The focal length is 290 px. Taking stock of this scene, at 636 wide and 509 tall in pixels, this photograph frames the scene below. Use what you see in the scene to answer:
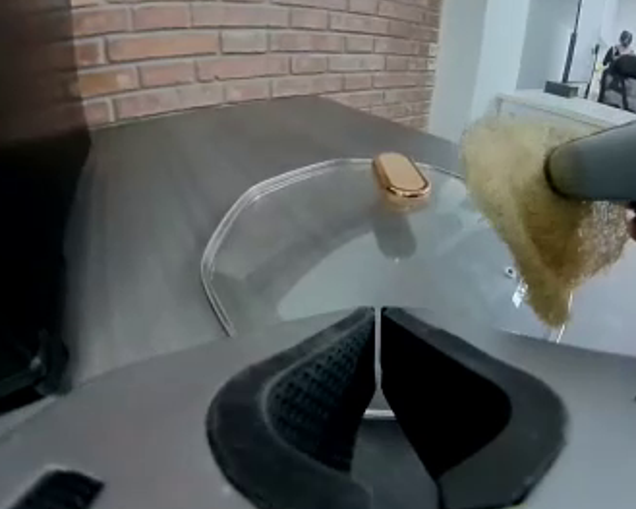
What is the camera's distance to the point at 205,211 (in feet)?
0.986

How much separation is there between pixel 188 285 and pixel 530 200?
23.2 centimetres

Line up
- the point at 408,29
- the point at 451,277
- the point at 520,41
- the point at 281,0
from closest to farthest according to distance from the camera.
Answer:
the point at 451,277, the point at 281,0, the point at 408,29, the point at 520,41

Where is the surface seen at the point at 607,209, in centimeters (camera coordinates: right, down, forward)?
(13.5, -1.1, 9.7)

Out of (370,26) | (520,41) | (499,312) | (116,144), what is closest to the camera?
(499,312)

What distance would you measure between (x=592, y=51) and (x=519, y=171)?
2810 mm

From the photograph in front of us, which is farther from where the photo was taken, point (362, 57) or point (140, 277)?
point (362, 57)

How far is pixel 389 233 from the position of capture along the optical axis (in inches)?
10.50

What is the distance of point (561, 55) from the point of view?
1.254 m

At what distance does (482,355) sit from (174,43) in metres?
0.711

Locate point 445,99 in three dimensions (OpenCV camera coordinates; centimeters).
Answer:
(50.3, -60.1, 96.6)

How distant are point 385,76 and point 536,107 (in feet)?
2.098

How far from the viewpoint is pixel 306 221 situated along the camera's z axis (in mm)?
284

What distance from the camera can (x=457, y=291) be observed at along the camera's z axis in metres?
0.209

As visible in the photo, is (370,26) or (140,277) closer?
(140,277)

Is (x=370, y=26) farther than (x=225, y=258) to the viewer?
Yes

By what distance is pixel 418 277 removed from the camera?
22.3 cm

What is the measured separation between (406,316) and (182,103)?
2.220ft

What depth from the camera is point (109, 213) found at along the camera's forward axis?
0.968 feet

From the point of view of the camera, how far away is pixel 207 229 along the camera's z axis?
279 mm

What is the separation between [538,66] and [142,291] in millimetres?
1995

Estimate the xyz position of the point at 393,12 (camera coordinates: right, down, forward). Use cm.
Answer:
(21.9, -75.8, 68.9)

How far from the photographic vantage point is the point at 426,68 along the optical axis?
90.6 centimetres
